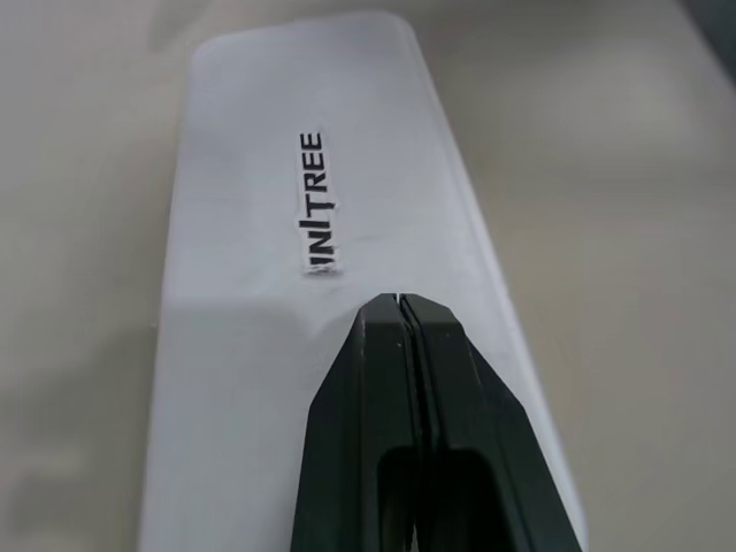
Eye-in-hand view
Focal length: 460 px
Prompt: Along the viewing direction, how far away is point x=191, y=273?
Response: It's roughly 107 mm from the lens.

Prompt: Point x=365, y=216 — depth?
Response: I'd say 114 mm.

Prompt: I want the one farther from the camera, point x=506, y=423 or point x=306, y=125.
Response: It's point x=306, y=125.

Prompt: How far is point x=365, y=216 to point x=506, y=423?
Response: Approximately 66 mm.

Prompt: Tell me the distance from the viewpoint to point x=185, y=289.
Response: 106 mm or so.

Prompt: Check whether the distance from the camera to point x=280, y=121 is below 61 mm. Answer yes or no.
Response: No.

